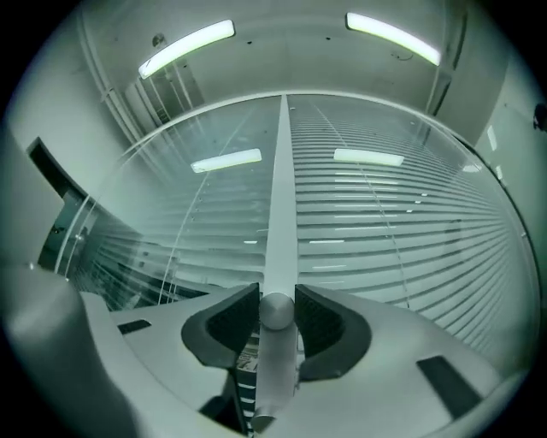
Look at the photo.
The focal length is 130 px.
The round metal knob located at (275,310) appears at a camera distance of 0.10 m.
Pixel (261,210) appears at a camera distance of 0.20 m.
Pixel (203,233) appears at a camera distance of 0.19 m.
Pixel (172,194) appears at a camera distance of 0.26 m.
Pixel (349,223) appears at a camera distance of 0.17 m.
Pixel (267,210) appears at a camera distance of 0.20 m.
